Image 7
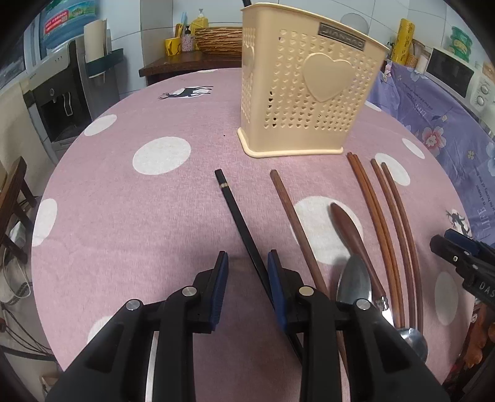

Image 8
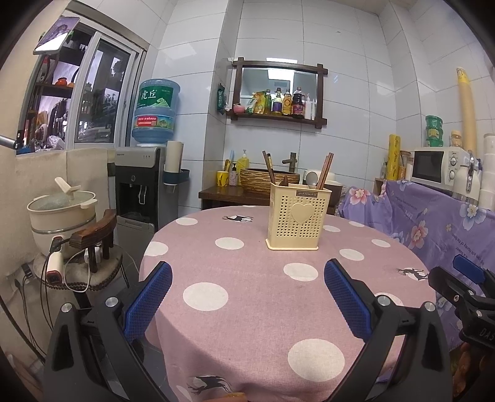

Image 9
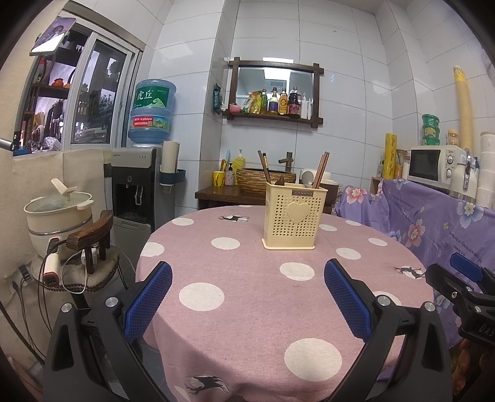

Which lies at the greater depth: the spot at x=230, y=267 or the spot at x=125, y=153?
the spot at x=125, y=153
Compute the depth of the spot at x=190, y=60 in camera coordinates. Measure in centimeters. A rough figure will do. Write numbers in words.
ninety-four centimetres
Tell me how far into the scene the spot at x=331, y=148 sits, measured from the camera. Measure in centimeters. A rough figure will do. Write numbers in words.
one hundred thirty-four centimetres
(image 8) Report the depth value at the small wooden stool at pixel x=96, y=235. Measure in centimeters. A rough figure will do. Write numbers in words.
thirty-seven centimetres
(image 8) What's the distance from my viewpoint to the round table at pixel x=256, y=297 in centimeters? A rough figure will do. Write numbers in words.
twenty-eight centimetres
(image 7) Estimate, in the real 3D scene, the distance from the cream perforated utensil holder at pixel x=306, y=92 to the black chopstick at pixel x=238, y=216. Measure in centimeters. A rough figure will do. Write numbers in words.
thirteen centimetres
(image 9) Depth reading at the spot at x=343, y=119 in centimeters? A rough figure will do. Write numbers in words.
one hundred twenty-seven centimetres
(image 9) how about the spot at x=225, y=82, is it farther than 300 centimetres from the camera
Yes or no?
no
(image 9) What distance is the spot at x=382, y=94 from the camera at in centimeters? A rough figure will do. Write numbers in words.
one hundred fourteen centimetres
